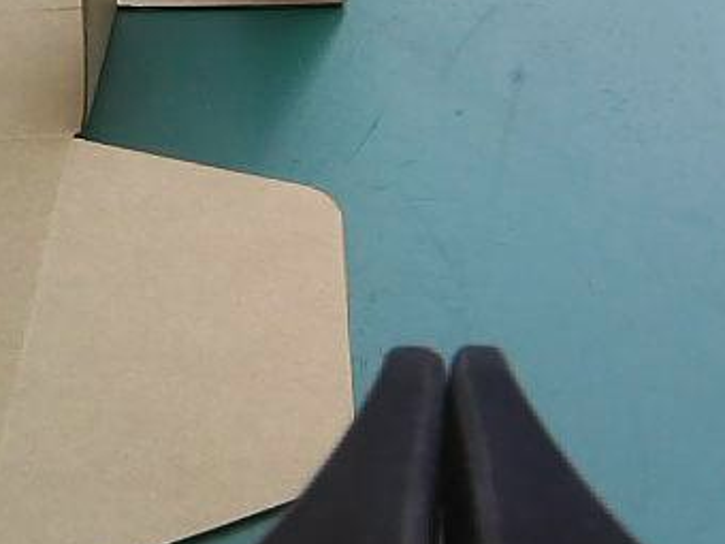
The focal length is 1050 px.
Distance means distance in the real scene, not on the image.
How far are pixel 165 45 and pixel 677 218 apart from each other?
0.737 ft

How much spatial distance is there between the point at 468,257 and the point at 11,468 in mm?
156

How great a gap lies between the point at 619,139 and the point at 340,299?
0.140 metres

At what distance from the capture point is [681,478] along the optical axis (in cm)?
30.9

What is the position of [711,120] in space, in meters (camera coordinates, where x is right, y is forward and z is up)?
(0.143, 0.422, 0.062)

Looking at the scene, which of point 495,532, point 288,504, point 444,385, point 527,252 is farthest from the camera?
point 527,252

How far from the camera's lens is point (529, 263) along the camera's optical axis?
365 millimetres

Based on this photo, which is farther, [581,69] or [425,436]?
[581,69]

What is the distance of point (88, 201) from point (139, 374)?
82 millimetres

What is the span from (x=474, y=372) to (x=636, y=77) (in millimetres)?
358

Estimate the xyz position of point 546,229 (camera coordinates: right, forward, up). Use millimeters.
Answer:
(66, 377, 15)

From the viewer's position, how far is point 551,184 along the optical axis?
15.49 inches

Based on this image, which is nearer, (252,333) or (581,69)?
(252,333)

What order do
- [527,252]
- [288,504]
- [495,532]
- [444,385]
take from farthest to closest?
[527,252] → [288,504] → [444,385] → [495,532]

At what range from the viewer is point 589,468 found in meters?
0.311

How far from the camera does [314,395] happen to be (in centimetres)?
32.5

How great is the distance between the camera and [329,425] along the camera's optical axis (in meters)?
0.317

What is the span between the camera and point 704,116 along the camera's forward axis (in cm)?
42.3

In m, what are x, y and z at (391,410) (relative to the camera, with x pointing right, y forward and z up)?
(0.003, 0.103, -0.013)

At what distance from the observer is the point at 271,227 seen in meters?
0.374

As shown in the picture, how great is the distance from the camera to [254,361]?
33.4 centimetres

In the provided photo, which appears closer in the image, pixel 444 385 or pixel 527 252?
pixel 444 385

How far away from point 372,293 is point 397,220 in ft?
0.118
